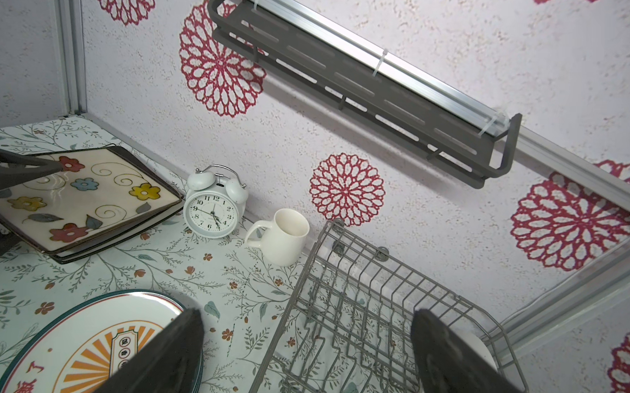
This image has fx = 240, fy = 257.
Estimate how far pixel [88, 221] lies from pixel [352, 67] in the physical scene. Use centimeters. 47.7 centimeters
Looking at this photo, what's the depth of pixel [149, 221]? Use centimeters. 42.3 centimeters
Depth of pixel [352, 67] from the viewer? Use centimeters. 39.1 centimeters
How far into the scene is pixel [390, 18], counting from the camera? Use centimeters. 38.5 centimeters
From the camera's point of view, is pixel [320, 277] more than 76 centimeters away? No
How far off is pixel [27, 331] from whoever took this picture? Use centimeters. 28.1 centimeters
